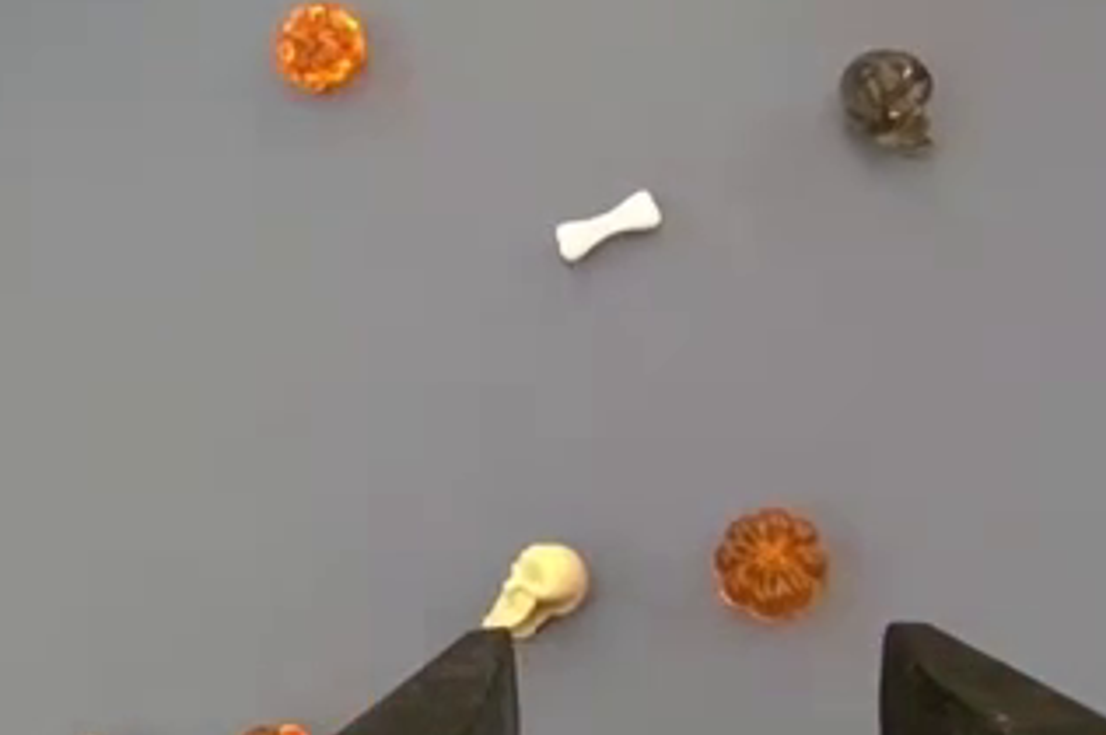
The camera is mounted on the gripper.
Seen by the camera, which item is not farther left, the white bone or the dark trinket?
the dark trinket
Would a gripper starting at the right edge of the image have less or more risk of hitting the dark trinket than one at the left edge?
more
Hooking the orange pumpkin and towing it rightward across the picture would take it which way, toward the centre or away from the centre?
away from the centre
